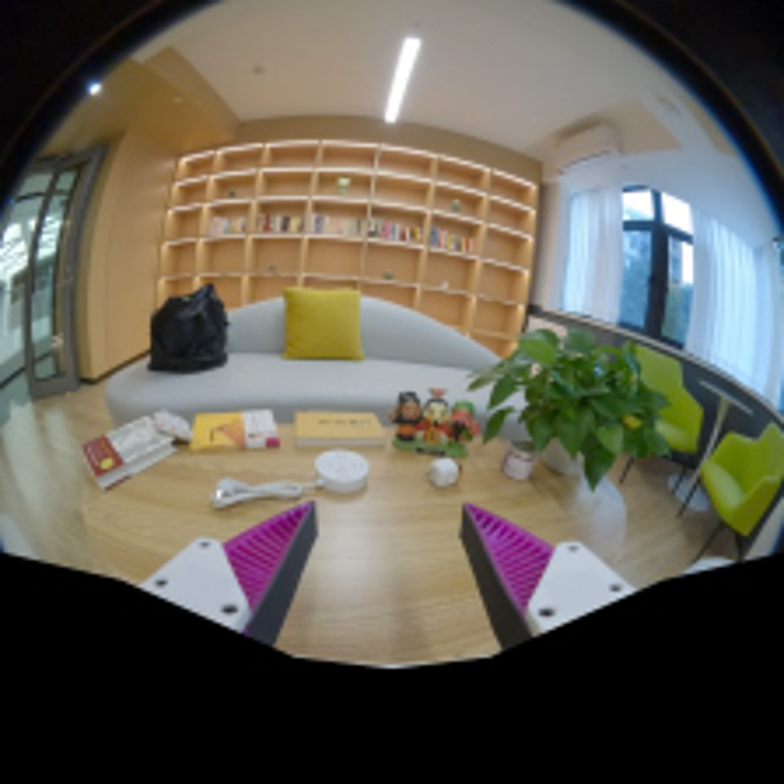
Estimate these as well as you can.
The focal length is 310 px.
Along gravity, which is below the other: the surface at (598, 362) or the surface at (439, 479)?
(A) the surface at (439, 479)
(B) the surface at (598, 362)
A
